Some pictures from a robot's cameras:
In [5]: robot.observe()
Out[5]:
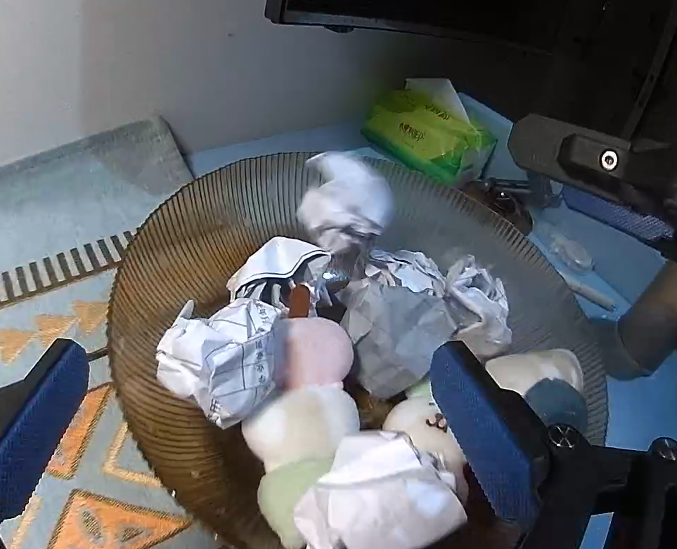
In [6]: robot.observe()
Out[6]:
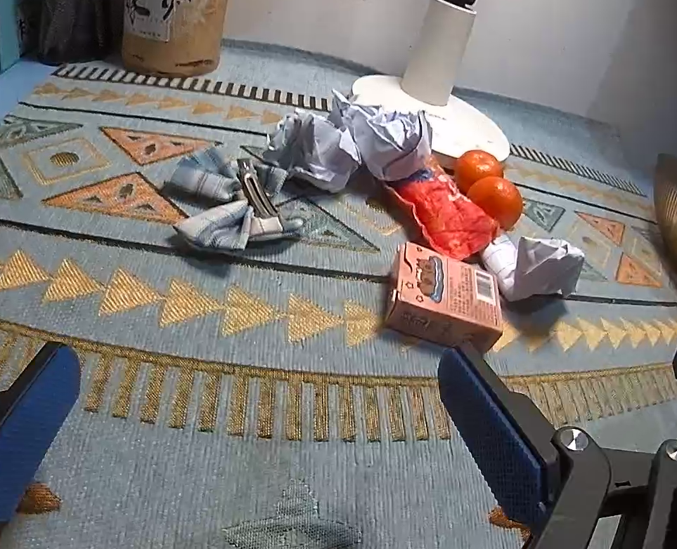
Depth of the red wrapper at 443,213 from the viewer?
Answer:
~24.9 cm
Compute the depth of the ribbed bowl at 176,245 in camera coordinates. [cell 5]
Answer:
~21.3 cm
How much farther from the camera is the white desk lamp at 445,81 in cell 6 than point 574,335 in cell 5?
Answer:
12.9 cm
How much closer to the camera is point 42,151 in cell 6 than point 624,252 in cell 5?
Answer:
20.5 cm
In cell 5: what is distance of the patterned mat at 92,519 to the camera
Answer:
~15.6 cm
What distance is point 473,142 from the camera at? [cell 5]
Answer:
~44.6 cm
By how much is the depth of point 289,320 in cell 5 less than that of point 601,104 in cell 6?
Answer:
28.7 cm
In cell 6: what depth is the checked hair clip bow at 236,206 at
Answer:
~21.0 cm
